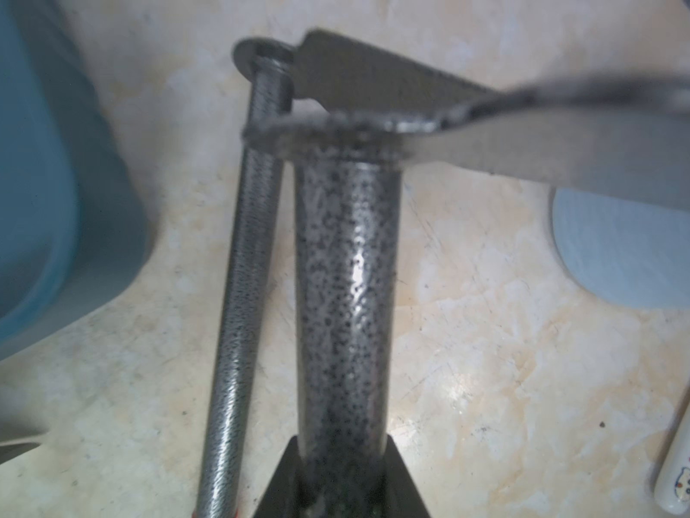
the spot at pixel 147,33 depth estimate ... 7 inches
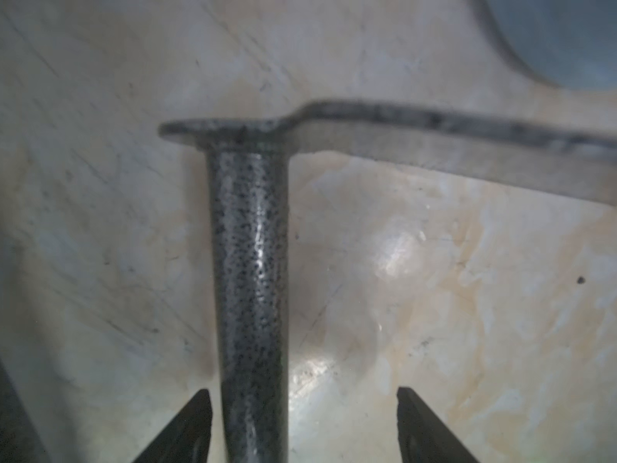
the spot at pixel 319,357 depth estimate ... 4 inches
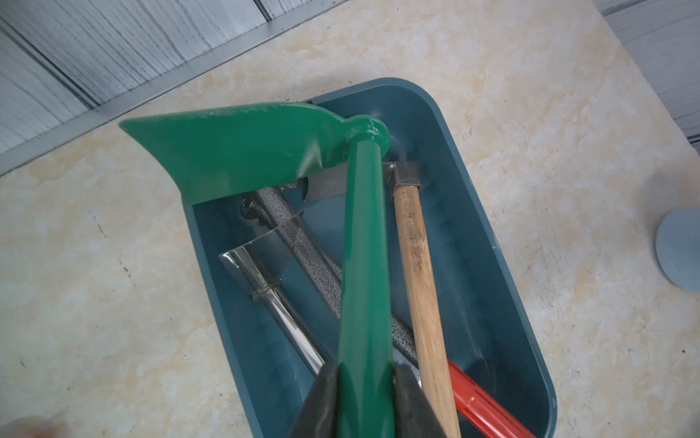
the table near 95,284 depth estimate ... 10 inches
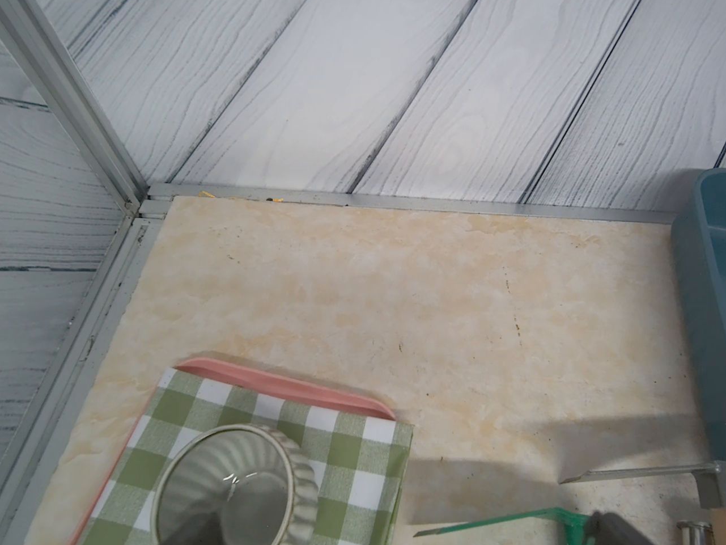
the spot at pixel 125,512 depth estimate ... 11 inches
